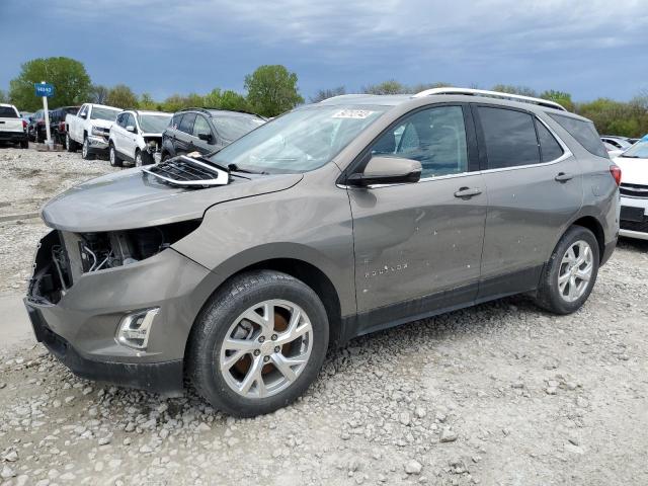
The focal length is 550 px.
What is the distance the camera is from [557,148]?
4.44 m

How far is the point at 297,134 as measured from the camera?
148 inches

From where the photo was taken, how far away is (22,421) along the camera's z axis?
9.73 feet

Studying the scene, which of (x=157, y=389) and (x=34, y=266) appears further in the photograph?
(x=34, y=266)

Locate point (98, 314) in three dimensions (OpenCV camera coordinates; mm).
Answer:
(-1065, 337, 2623)

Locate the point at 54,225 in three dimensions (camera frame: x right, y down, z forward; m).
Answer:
(-1.41, -0.09, 2.90)

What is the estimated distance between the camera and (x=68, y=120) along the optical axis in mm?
20594

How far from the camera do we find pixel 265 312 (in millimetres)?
2889

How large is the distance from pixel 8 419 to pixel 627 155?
8619 mm

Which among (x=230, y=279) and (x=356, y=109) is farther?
(x=356, y=109)

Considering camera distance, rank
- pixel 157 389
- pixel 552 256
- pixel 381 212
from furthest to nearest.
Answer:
pixel 552 256
pixel 381 212
pixel 157 389

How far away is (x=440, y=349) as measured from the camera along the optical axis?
3.93 m

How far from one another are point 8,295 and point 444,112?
4017 mm

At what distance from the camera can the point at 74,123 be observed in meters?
19.7

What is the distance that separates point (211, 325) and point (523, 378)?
2.08 meters

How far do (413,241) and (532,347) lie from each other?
1.40 metres

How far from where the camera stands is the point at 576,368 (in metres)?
3.74

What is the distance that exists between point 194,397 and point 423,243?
1647 mm

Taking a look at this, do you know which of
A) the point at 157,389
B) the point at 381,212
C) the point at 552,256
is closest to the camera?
the point at 157,389

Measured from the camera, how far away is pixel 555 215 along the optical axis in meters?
4.25

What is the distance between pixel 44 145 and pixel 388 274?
2539 cm

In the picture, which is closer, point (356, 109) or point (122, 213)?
point (122, 213)

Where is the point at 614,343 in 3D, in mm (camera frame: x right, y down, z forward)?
(2181, 757, 4172)
